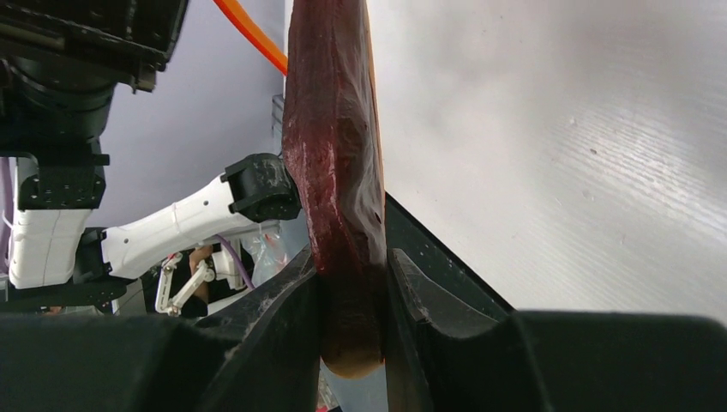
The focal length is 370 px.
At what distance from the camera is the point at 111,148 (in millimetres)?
672

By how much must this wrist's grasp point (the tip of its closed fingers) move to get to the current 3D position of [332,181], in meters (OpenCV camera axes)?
(-0.005, -0.024, -0.049)

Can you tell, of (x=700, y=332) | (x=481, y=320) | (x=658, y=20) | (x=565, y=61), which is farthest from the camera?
(x=565, y=61)

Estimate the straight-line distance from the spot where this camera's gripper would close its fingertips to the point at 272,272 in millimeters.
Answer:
792

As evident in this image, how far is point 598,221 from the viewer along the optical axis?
0.776 feet

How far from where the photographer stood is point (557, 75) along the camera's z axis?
24.3 centimetres

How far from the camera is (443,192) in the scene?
36.4 cm

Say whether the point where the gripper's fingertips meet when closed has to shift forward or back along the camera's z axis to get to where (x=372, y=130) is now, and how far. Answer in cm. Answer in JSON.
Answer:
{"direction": "back", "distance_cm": 3.4}

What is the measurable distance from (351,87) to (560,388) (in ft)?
0.30

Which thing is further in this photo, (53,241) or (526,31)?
(53,241)

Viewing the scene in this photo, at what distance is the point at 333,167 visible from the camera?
10.1 centimetres

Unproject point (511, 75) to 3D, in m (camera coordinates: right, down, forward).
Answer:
(0.113, -0.096, 0.275)

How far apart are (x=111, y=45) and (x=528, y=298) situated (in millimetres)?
336

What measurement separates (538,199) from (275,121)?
614 mm

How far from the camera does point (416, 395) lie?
0.210 feet

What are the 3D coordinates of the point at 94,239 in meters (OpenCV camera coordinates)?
(-0.348, 0.046, 0.480)

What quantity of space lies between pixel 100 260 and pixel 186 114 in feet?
1.06

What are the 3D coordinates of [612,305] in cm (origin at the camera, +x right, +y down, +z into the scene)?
(16.4, 6.6, 23.9)

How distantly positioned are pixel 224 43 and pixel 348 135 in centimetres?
64.6

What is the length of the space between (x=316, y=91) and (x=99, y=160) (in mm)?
288

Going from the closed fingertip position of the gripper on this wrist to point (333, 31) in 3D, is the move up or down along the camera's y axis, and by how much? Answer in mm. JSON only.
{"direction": "up", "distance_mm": 69}

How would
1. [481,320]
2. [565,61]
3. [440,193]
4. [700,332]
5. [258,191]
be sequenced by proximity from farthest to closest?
[258,191], [440,193], [565,61], [481,320], [700,332]

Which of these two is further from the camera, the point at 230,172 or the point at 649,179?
the point at 230,172

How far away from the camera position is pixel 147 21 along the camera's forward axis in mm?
209

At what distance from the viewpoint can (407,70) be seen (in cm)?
37.9

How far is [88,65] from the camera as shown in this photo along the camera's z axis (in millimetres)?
210
